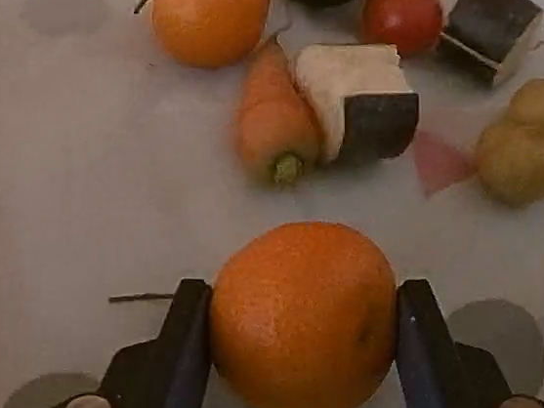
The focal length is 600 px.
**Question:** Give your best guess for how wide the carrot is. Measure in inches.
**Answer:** 0.8 inches

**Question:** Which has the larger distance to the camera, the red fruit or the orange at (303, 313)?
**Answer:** The red fruit

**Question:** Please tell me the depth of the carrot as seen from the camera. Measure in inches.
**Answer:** 6.1 inches

